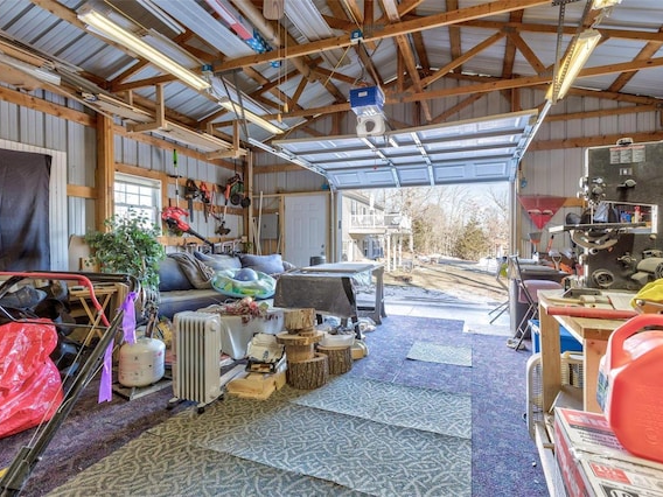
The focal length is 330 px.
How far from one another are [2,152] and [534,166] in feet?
25.4

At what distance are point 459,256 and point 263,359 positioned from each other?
9159 mm

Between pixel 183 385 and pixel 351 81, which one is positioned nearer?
pixel 183 385

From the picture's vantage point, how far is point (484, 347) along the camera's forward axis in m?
3.95

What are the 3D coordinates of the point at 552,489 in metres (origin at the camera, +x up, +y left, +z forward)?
(-0.83, -0.76, 1.12)

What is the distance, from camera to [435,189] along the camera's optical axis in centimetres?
1092

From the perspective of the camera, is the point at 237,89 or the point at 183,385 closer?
the point at 183,385

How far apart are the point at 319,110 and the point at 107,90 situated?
304cm

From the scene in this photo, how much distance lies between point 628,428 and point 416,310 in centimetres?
542

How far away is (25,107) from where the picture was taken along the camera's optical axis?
14.3 feet

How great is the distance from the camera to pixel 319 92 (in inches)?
269

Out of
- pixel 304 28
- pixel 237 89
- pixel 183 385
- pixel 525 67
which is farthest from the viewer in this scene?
pixel 525 67

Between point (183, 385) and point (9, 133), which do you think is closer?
point (183, 385)

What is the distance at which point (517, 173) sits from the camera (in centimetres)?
589

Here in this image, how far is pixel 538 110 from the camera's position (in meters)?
3.80

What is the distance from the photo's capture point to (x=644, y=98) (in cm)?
523

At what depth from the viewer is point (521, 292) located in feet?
13.5

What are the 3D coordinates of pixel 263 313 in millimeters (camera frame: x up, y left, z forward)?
(-668, 695, 3492)

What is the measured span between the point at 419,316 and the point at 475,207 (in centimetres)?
634

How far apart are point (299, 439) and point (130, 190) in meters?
5.25

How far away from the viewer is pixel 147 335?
10.9 feet

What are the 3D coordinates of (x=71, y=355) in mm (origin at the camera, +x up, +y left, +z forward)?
(-966, 2339, 3145)

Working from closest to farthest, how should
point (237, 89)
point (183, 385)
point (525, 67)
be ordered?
point (183, 385)
point (237, 89)
point (525, 67)
